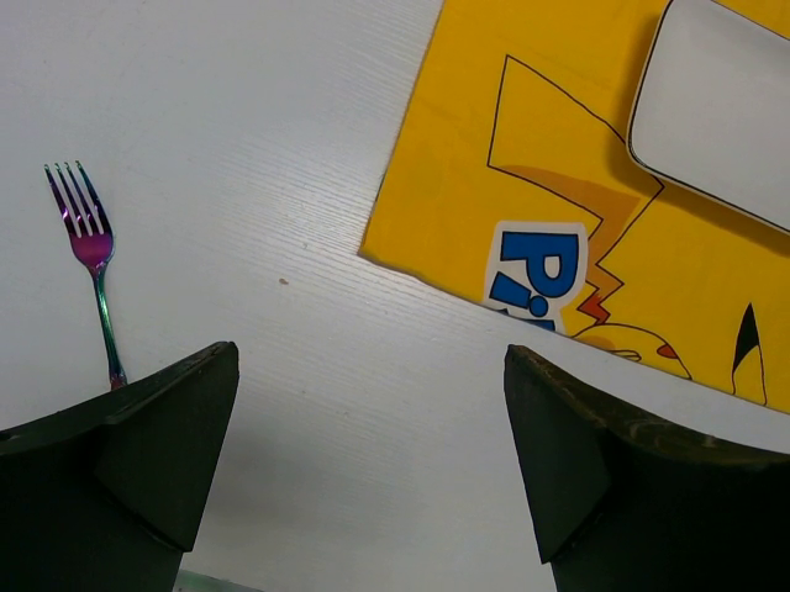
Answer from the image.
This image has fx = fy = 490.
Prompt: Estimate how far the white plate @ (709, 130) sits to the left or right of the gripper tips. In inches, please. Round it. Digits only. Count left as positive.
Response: -11

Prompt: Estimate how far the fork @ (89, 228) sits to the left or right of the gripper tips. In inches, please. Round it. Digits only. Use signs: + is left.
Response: 8

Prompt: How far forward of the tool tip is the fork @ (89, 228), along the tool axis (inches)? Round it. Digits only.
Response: 6

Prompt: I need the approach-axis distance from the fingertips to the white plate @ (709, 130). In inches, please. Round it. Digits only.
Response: 11

